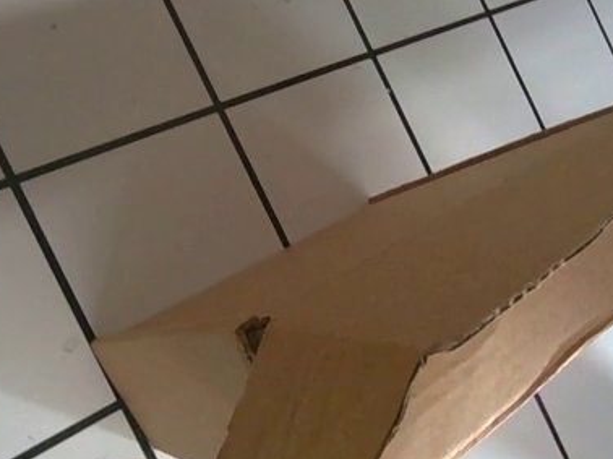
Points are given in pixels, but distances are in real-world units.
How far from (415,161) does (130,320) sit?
17.7cm

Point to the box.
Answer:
[482,240]

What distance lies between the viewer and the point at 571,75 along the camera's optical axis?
1.417 ft

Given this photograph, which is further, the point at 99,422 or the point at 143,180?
the point at 143,180

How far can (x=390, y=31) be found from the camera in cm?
36.6

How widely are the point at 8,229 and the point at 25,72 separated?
0.223 feet

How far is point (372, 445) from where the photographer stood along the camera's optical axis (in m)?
0.089

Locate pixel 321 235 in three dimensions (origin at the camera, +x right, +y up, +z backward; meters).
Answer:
(0.007, -0.003, -0.291)

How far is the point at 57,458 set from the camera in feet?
0.786

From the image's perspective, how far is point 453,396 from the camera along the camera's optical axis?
145 mm

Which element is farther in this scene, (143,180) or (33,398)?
(143,180)

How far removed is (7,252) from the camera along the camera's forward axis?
0.248m

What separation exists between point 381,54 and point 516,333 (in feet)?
0.779

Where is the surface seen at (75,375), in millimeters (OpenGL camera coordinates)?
(-92, -58, -249)

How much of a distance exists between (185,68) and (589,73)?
11.21 inches

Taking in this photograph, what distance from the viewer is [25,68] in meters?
0.267

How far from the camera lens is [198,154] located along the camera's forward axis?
29.5 cm

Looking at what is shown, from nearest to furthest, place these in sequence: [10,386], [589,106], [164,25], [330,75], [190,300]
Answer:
1. [10,386]
2. [190,300]
3. [164,25]
4. [330,75]
5. [589,106]
